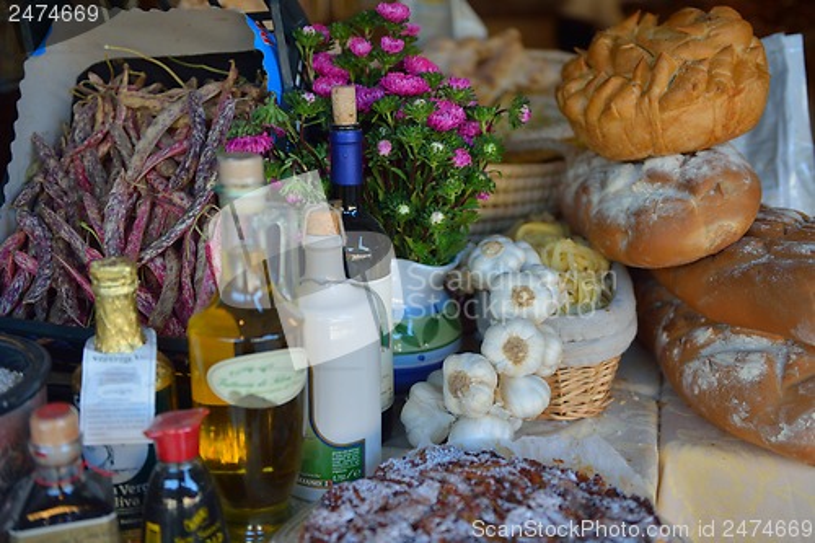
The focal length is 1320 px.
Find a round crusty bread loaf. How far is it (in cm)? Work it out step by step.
Pixel: (665, 85)
Edges: (561, 108), (766, 62)
Apparent span = sqrt((766 - 561)^2 + (108 - 62)^2) = 210 px
Physical span ≈ 21.6 cm
Depth = focal length * physical span / apparent span = 1320 * 21.6 / 210 = 135.8 cm
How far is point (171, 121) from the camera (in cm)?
126.8
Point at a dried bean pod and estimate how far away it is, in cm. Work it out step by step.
Pixel: (167, 291)
Edges: (158, 328), (175, 251)
Apparent span = sqrt((175 - 158)^2 + (328 - 251)^2) = 79 px
Physical span ≈ 7.2 cm
Depth = focal length * physical span / apparent span = 1320 * 7.2 / 79 = 120.3 cm
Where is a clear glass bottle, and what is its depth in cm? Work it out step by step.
Pixel: (246, 377)
Edges: (237, 155), (256, 540)
Apparent span = sqrt((256 - 237)^2 + (540 - 155)^2) = 385 px
Physical span ≈ 30.8 cm
Depth = focal length * physical span / apparent span = 1320 * 30.8 / 385 = 105.6 cm
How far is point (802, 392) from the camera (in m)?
1.221
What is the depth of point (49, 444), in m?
0.935
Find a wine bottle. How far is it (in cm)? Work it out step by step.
Pixel: (362, 229)
Edges: (336, 88), (388, 437)
Apparent span = sqrt((388 - 336)^2 + (437 - 88)^2) = 353 px
Physical span ≈ 31.5 cm
Depth = focal length * physical span / apparent span = 1320 * 31.5 / 353 = 117.8 cm
